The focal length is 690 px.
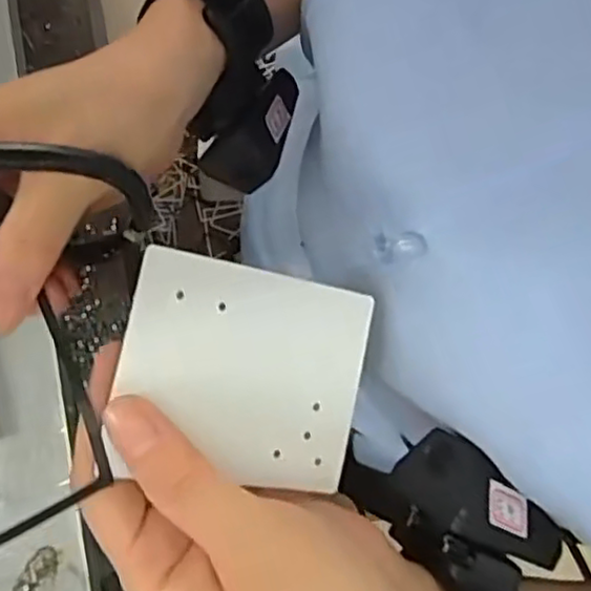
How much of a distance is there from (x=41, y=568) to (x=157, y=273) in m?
0.20

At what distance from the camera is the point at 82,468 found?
227mm

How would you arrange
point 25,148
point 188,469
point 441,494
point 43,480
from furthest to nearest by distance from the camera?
1. point 43,480
2. point 441,494
3. point 188,469
4. point 25,148

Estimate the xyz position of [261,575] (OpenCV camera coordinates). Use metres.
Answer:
(-0.013, 0.080, 0.223)

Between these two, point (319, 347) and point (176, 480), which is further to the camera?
point (319, 347)

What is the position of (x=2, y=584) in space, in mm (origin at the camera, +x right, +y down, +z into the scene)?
(-146, 138, 348)

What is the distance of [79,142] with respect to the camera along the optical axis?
8.77 inches

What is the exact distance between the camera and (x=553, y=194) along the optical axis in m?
0.22

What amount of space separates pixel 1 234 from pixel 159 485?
95 millimetres

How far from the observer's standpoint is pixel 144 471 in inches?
8.73

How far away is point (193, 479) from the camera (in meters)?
0.22

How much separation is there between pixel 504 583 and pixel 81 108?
8.98 inches

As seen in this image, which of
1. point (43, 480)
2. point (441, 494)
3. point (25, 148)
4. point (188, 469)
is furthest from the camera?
point (43, 480)

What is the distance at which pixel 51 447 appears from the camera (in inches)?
14.10

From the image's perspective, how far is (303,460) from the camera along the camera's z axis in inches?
10.90

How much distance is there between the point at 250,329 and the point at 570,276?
10.6 cm

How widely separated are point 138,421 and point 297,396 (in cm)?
7.1

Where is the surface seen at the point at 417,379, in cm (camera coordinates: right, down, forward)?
(4.5, 3.0, 29.2)

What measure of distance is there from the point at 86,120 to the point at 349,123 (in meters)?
0.11

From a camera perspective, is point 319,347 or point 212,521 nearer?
point 212,521

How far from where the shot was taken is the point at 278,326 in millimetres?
265

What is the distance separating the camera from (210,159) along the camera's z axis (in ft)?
0.99

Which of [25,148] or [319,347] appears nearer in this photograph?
[25,148]
